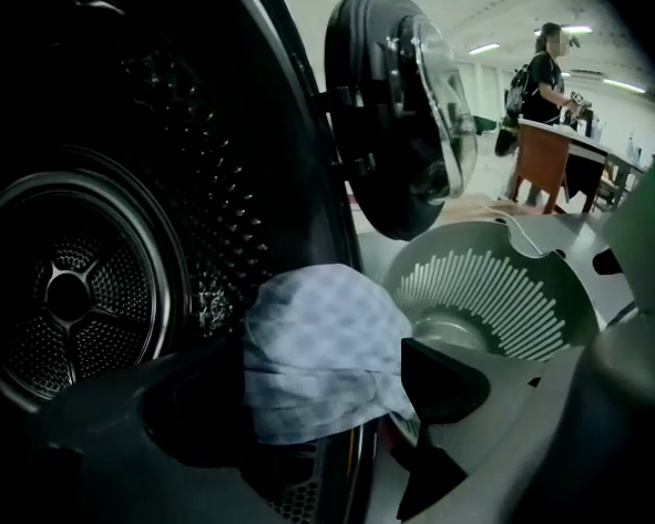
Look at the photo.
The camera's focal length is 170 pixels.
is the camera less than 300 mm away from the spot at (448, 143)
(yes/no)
Yes

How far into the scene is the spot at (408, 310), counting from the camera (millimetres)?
371

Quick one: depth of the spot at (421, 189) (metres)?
0.197

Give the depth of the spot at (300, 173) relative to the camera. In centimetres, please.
13.3

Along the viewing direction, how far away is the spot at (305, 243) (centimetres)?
17.3

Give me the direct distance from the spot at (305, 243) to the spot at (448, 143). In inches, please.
7.9

